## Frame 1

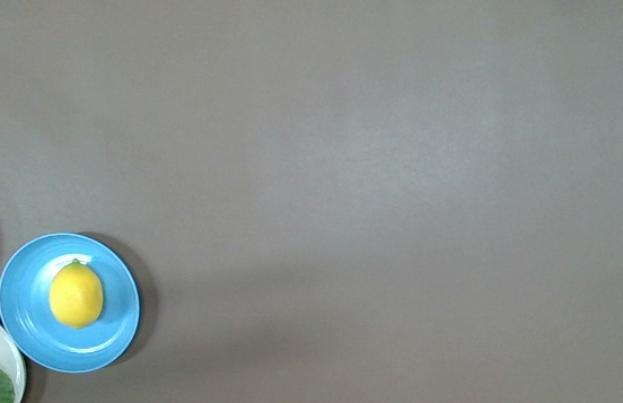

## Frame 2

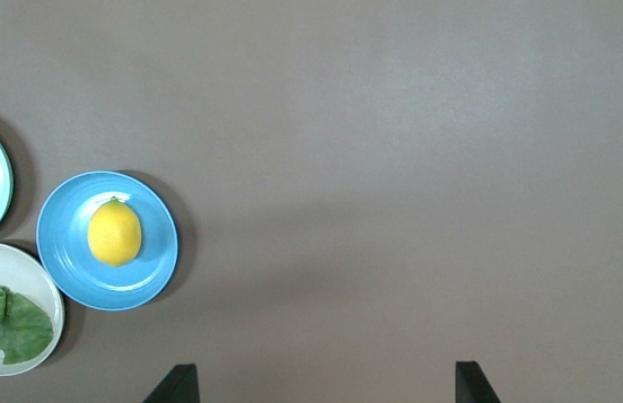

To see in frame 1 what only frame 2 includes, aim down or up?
Down
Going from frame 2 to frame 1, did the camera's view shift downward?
No
